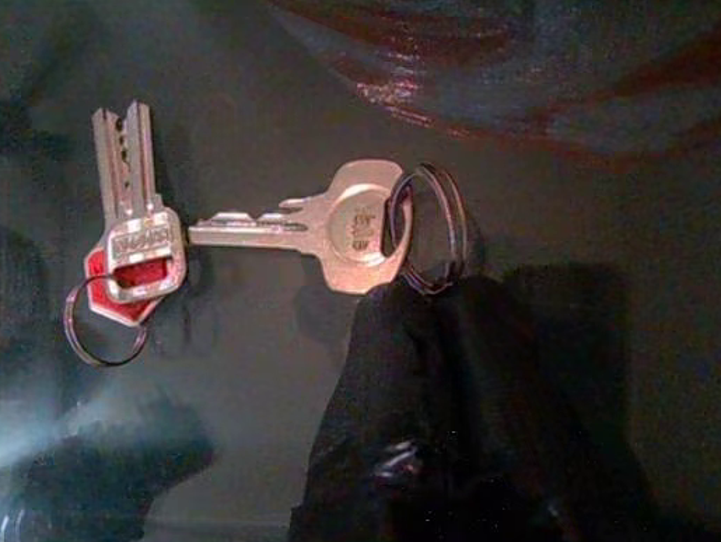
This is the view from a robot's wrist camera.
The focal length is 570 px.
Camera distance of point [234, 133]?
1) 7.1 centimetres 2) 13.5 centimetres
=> 2
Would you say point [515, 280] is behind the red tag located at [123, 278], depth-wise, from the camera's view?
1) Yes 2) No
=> 2
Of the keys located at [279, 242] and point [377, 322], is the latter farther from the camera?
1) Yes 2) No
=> 2
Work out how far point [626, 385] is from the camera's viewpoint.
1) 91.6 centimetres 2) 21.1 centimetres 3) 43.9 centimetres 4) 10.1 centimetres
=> 4
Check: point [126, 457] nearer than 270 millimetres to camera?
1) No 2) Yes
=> 2
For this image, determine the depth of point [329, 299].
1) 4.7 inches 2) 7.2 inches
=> 1
